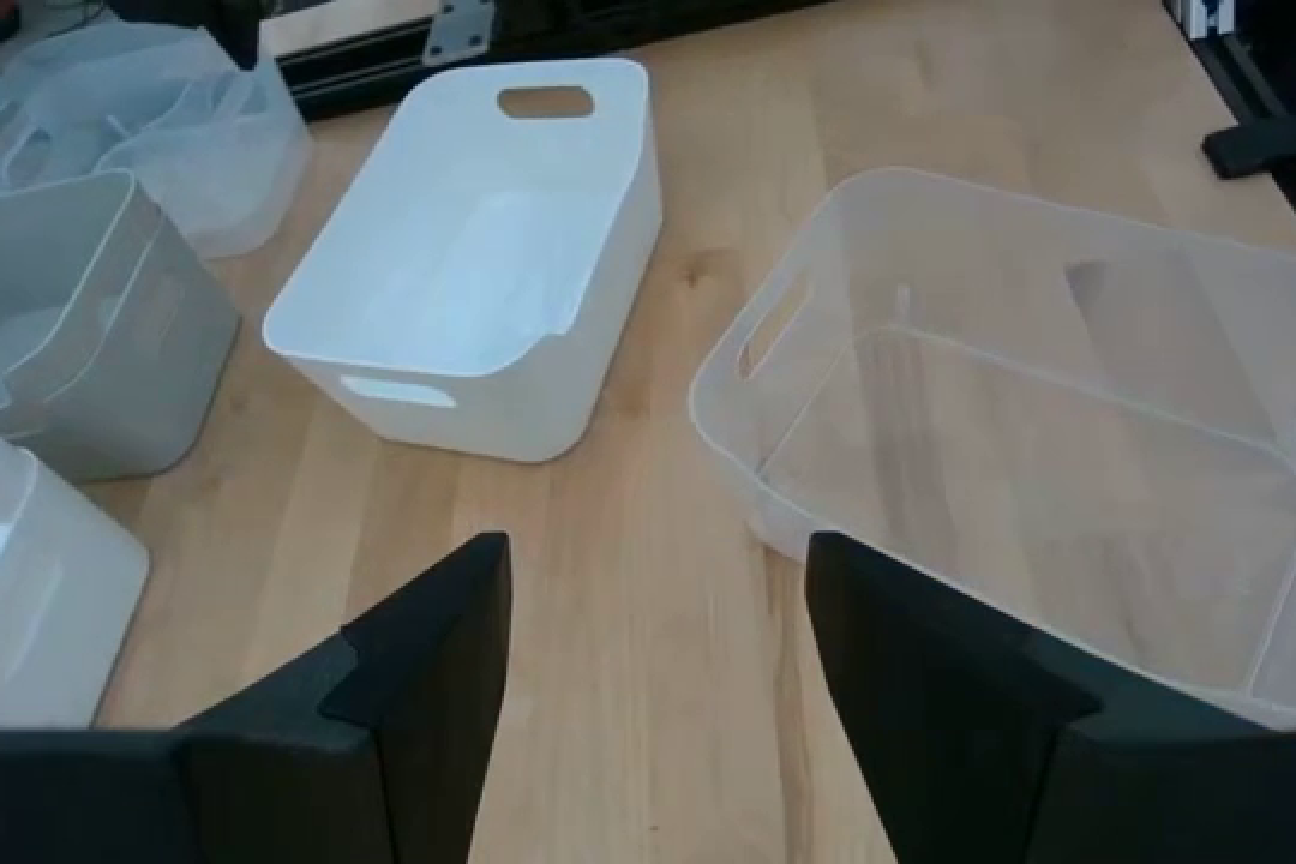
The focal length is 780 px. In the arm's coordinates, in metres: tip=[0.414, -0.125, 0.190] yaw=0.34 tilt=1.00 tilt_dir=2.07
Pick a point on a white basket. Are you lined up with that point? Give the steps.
White basket: pixel (450, 310)
Where the gripper would land if it went straight down: (753, 830)
Gap right in the picture ≈ -0.135 m
Gap up in the picture ≈ 0.266 m
Picture right, in the arm's axes = (cos(yaw), sin(yaw)) = (cos(0.34), sin(0.34)) = (0.943, 0.333)
Picture up, in the arm's axes = (-sin(yaw), cos(yaw)) = (-0.333, 0.943)
Move = gap right * picture right + gap up * picture up = -0.135 * (0.943, 0.333) + 0.266 * (-0.333, 0.943) = (-0.216, 0.206) m
New position = tip + move = (0.414, -0.125) + (-0.216, 0.206) = (0.198, 0.081) m
Distance to move = sqrt((-0.216)^2 + 0.206^2) = 0.298 m
Lined up (within 0.02 m)? 0.298 >= 0.02, so no
